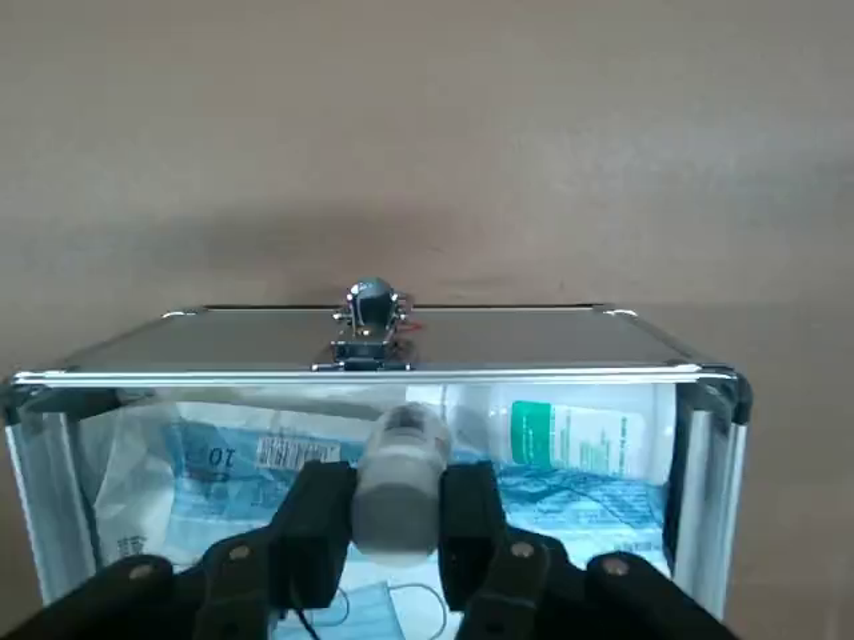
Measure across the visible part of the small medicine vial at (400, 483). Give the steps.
Physical span ≈ 2.1 cm
Edge pixels: (358, 478), (439, 489)
Span in pixels = √((439 - 358)² + (489 - 478)²) = 82 px
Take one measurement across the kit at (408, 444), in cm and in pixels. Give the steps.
Physical span ≈ 25.1 cm
Edge pixels: (9, 437), (744, 451)
Span in pixels = √((744 - 9)² + (451 - 437)²) = 735 px
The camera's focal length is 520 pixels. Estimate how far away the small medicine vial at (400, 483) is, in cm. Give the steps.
Distance from the camera = focal length × physical span / span in pixels = 520 × 2.1 / 82 = 13.3 cm
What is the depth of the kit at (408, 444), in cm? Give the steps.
Distance from the camera = focal length × physical span / span in pixels = 520 × 25.1 / 735 = 17.8 cm
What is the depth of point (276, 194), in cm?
27.2
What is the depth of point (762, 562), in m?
0.311
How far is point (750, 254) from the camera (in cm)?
27.0
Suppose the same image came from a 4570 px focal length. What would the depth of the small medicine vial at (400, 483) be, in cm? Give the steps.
Distance from the camera = focal length × physical span / span in pixels = 4570 × 2.1 / 82 = 117.0 cm
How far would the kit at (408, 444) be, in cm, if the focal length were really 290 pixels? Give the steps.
Distance from the camera = focal length × physical span / span in pixels = 290 × 25.1 / 735 = 9.9 cm
